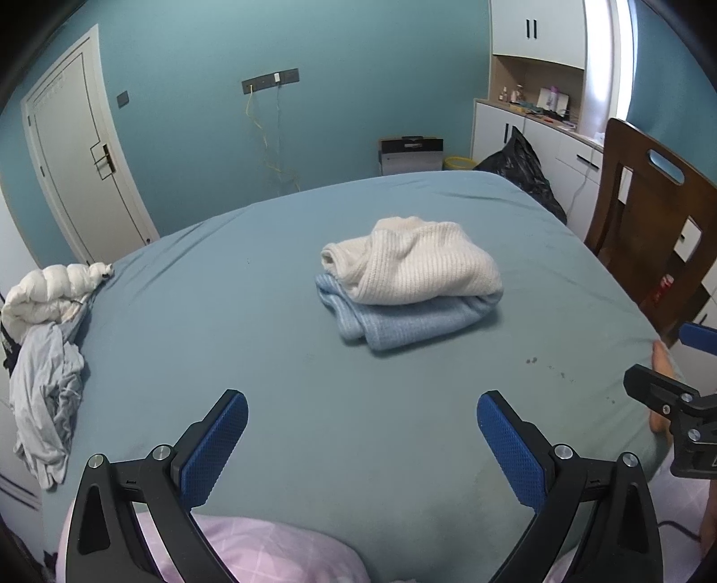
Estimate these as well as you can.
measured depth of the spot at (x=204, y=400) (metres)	0.447
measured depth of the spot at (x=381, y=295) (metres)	0.444
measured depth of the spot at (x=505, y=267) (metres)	0.614
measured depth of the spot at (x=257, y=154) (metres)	1.586
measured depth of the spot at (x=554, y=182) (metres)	1.208
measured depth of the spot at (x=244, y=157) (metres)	1.568
